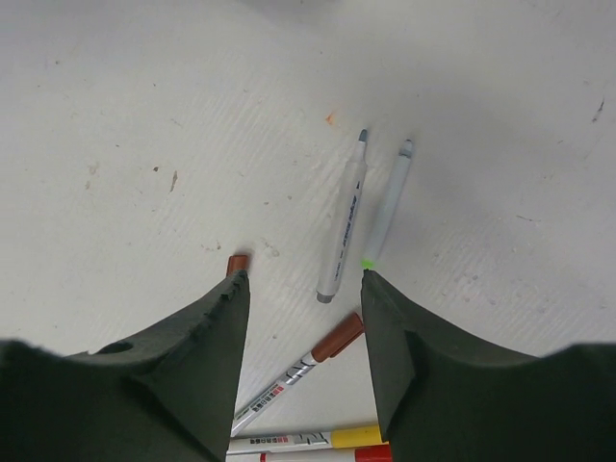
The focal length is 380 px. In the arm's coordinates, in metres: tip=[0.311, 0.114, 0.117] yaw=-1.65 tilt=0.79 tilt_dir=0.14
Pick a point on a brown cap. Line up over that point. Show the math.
Brown cap: at (349, 329)
Spot straight below the gripper: (338, 244)
Gap right in the image ≈ 0.008 m
Gap up in the image ≈ -0.056 m
Image right, in the arm's axes = (cos(yaw), sin(yaw)) = (cos(-1.65), sin(-1.65)) = (-0.079, -0.997)
Image up, in the arm's axes = (-sin(yaw), cos(yaw)) = (0.997, -0.079)
Move = gap right × image right + gap up × image up = 0.008 × (-0.079, -0.997) + (-0.056) × (0.997, -0.079) = (-0.056, -0.004) m
Target = tip + move = (0.311, 0.114) + (-0.056, -0.004) = (0.255, 0.110) m
Length of the move = √((-0.056)² + (-0.004)²) = 0.056 m
Already lined up (within 0.02 m)? 0.056 ≥ 0.02, so no
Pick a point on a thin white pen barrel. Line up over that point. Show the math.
Thin white pen barrel: at (398, 175)
Spot straight below the gripper: (338, 244)
Gap right in the image ≈ 0.037 m
Gap up in the image ≈ 0.043 m
Image right, in the arm's axes = (cos(yaw), sin(yaw)) = (cos(-1.65), sin(-1.65)) = (-0.079, -0.997)
Image up, in the arm's axes = (-sin(yaw), cos(yaw)) = (0.997, -0.079)
Move = gap right × image right + gap up × image up = 0.037 × (-0.079, -0.997) + 0.043 × (0.997, -0.079) = (0.040, -0.040) m
Target = tip + move = (0.311, 0.114) + (0.040, -0.040) = (0.351, 0.074) m
Length of the move = √(0.040² + (-0.040)²) = 0.057 m
Already lined up (within 0.02 m)? 0.057 ≥ 0.02, so no
